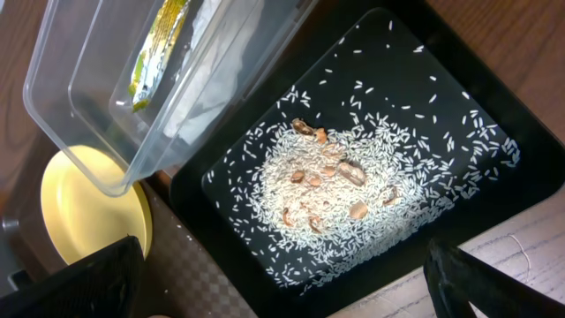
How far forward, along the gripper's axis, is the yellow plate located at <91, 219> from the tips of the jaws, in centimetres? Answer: Around 23.7 cm forward.
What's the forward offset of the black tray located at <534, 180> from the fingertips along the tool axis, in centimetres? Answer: Close to 10.4 cm.
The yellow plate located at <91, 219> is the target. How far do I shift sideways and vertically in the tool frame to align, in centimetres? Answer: The gripper should go 25.3 cm to the left and 16.2 cm down.
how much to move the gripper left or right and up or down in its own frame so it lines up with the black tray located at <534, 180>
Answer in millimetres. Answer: To center the black tray located at <534, 180> on the tool axis, the gripper moves 179 mm to the right and 26 mm down.
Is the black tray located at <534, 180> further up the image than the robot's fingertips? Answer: Yes.
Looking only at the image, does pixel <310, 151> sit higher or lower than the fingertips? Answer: Pixel <310, 151> is higher in the image.
